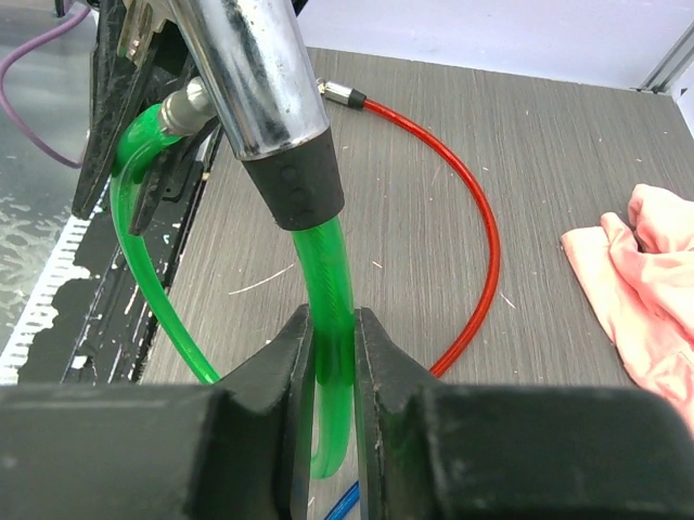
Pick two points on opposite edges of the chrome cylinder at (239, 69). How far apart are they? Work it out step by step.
True size ≈ 2.1 cm
Edges: (206, 84), (301, 42)
Size in the image = √((301 - 206)² + (84 - 42)²) = 104 px
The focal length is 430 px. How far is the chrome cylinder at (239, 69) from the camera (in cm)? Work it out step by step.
Depth = focal length · true size / size in the image = 430 · 2.1 / 104 = 8.7 cm
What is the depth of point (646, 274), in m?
0.45
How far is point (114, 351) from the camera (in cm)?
42.1
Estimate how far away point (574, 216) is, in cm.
55.9
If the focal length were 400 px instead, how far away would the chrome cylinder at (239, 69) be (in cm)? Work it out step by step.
Depth = focal length · true size / size in the image = 400 · 2.1 / 104 = 8.1 cm
